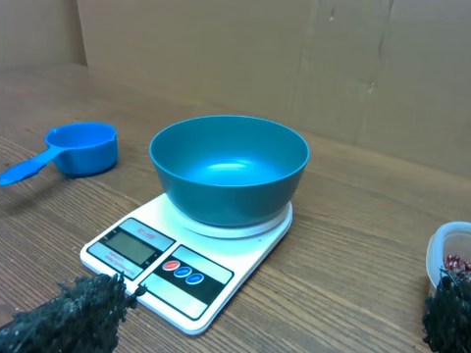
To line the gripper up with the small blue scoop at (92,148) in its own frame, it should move 25.4 cm to the left and 7.2 cm down.
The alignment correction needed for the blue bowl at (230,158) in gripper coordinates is 6.9 cm to the left and 8.3 cm down.
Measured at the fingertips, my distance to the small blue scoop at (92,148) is 42.0 cm.
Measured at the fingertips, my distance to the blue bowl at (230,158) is 33.7 cm.
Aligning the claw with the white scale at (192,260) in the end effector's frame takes 8.5 cm to the left and 13.0 cm down.
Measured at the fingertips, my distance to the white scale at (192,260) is 23.1 cm.
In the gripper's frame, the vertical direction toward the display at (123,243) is down.
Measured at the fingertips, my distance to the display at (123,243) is 27.3 cm.
